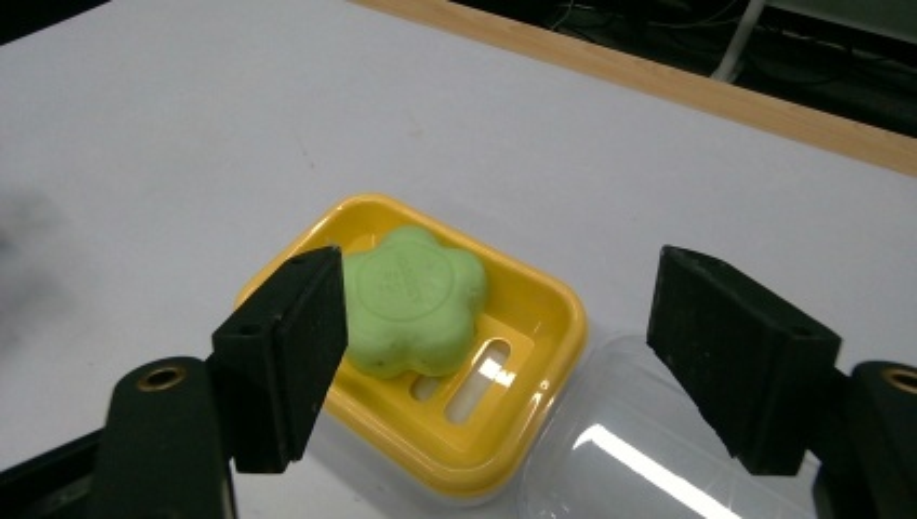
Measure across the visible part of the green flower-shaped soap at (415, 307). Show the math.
Real size: about 6.2 cm
Endpoints: (415, 225), (415, 373)
Size in the image = 373 - 225 = 148 px
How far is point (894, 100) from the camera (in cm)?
137.3
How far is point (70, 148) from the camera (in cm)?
31.3
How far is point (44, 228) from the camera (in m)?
0.269
